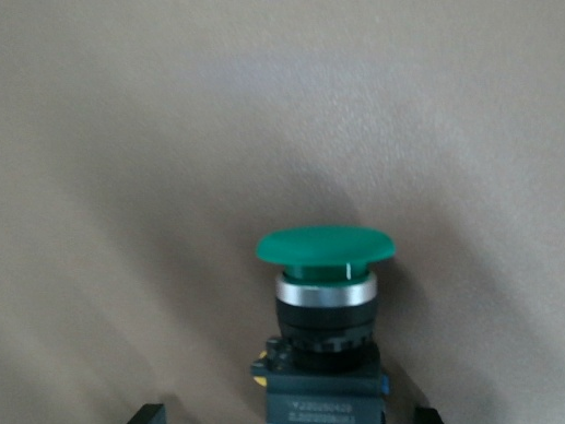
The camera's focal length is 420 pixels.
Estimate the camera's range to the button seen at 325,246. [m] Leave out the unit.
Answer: 0.110
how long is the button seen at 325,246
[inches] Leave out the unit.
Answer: 1.4
